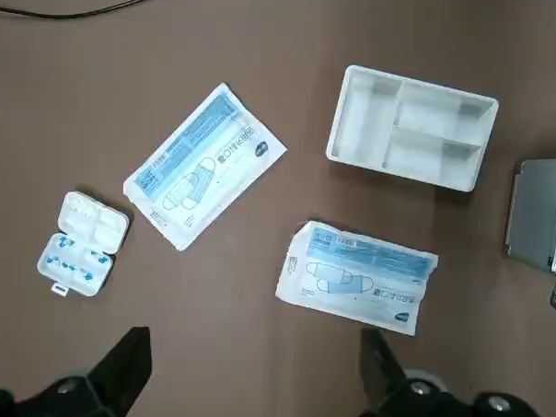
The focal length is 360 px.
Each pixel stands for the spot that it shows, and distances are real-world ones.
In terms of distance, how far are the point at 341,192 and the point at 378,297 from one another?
0.610ft

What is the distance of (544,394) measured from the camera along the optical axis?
61.3cm

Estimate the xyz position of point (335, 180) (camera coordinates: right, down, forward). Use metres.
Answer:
(0.094, -0.045, 0.585)

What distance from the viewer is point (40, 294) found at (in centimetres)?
61.6

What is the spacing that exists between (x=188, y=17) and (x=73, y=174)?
0.32m

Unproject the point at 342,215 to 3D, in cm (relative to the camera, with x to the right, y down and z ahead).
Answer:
(10.7, 1.2, 59.1)

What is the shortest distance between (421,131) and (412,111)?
0.112 feet

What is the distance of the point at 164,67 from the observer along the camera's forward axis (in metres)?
0.57

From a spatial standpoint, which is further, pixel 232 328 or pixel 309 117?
pixel 232 328

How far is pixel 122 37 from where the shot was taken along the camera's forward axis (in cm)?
57.1

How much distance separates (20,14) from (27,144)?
0.669ft

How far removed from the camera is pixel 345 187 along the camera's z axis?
586 mm

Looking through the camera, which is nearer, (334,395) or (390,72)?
(390,72)

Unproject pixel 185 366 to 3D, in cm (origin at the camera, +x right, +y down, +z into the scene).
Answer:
(-16.4, 28.1, 62.3)

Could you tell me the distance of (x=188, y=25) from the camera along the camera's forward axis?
0.57m

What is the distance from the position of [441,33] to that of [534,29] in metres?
0.14

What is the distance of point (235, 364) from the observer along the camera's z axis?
2.037ft

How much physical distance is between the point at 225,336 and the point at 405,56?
1.801 feet

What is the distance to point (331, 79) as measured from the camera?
22.43 inches

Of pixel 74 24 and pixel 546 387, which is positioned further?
pixel 546 387

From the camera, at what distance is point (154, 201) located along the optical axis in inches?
23.26
